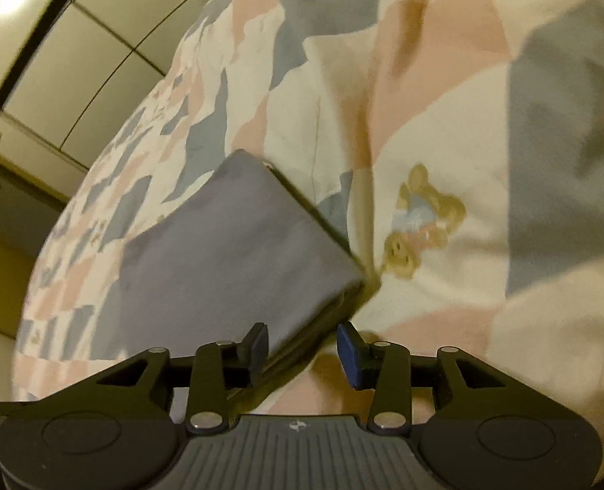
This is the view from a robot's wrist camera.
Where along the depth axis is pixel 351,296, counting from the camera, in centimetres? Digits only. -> 16.7
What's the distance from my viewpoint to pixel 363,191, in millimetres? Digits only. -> 189
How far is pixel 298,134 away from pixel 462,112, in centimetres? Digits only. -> 13.0
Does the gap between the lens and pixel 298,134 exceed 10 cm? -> Yes
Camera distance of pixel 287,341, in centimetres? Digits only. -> 16.6
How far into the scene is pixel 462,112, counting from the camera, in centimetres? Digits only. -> 13.8
